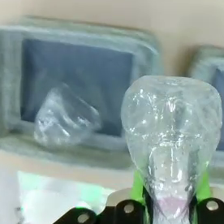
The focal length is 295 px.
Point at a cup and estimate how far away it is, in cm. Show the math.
Pixel: (66, 118)
Opposite edges: (44, 145), (82, 99)
Size in pixels = sqrt((82 - 44)**2 + (145 - 99)**2) = 60 px
Physical size ~ 10.8 cm
Distance = focal length * physical size / size in pixels = 295 * 10.8 / 60 = 53.1 cm
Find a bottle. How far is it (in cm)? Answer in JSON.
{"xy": [171, 128], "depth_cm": 11.5}
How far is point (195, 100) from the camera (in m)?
0.118
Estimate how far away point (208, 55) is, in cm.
43.3
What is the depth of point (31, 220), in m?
0.608
